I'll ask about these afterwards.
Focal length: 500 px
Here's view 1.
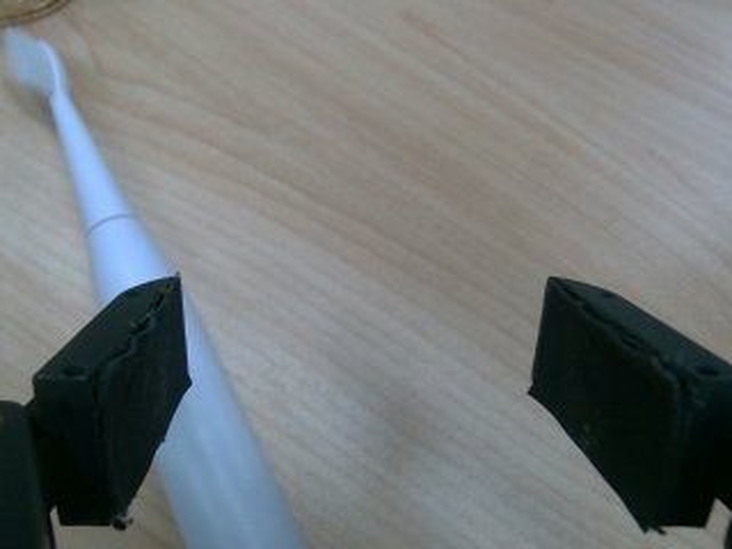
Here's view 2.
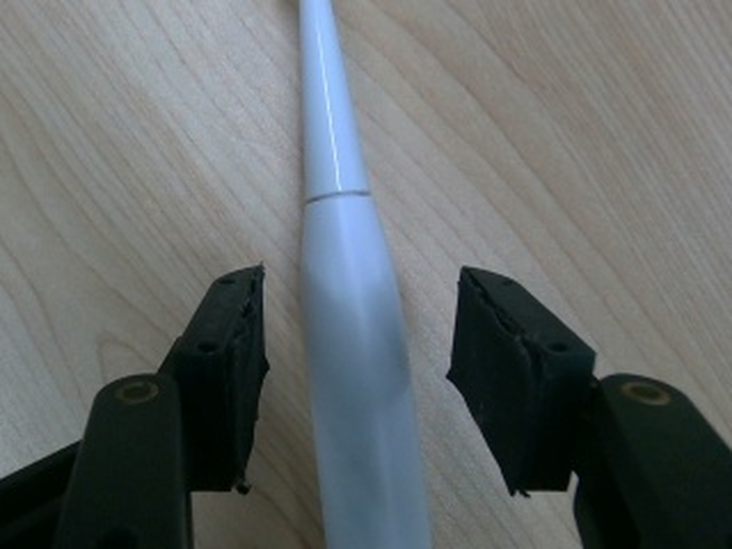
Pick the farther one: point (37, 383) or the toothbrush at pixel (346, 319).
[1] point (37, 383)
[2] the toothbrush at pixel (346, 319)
1
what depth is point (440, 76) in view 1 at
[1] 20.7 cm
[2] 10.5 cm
1
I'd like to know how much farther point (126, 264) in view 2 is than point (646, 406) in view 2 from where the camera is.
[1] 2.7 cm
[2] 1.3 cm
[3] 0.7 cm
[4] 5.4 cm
4
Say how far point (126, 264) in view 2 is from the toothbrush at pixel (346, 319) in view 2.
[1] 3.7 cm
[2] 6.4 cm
2
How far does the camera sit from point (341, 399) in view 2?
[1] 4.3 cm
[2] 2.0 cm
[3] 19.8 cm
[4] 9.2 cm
4
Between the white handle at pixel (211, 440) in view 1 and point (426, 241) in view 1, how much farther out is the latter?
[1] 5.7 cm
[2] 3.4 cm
1
